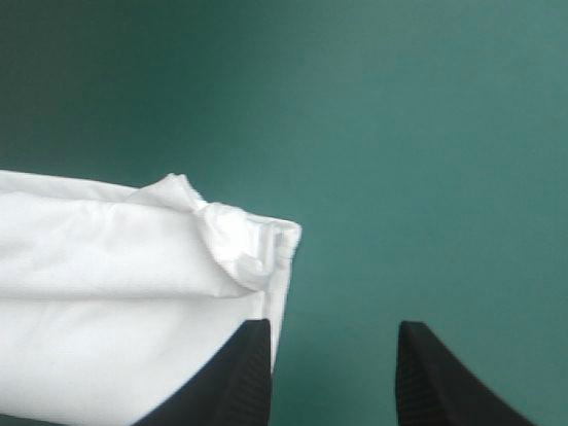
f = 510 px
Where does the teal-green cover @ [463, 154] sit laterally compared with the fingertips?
Right 94 mm.
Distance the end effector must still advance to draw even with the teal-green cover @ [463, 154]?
About 251 mm.
